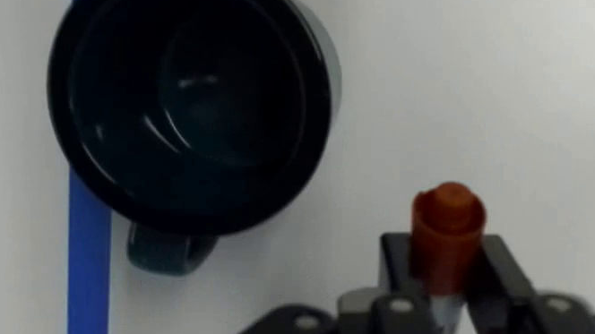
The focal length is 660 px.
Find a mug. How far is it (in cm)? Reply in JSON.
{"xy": [194, 94], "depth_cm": 31.1}
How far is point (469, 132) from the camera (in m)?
0.314
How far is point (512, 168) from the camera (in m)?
0.315
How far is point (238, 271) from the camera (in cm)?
34.7
